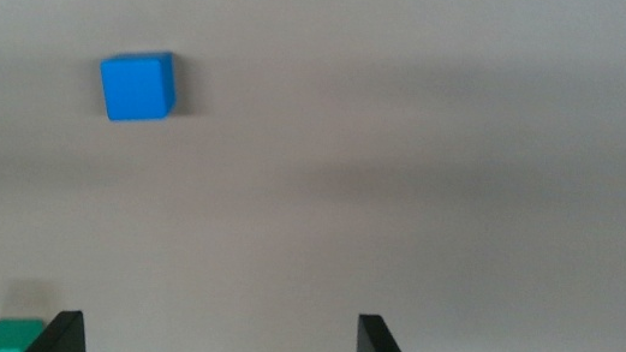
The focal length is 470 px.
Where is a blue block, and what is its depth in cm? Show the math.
Pixel: (137, 87)
Endpoints: (102, 90), (175, 84)
Span in the image = √((175 − 102)² + (90 − 84)²) = 73 px
Real span ≈ 6.3 cm
Depth = focal length × real span ÷ span in the image = 470 × 6.3 ÷ 73 = 40.6 cm
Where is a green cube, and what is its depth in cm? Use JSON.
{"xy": [12, 344], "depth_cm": 48.6}
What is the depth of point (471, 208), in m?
0.465
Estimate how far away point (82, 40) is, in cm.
40.9
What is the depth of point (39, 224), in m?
0.475
